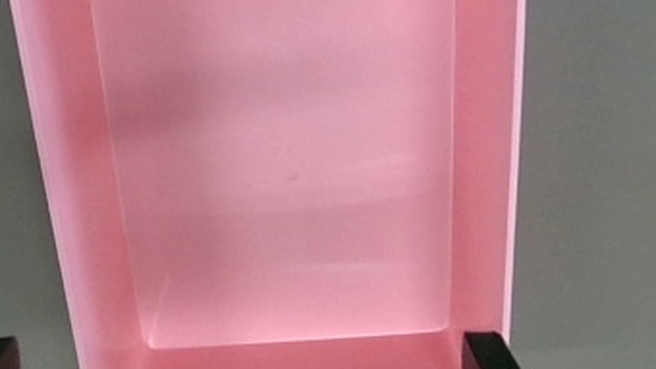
[request] How far does the hand have to reach forward to get level with the pink bin at (x=276, y=99)?
[reply] 30.8 cm.
[request] on the wrist cam picture how far up or down is the pink bin at (x=276, y=99) from where the fingers aim
[reply] Up: 0.9 cm.
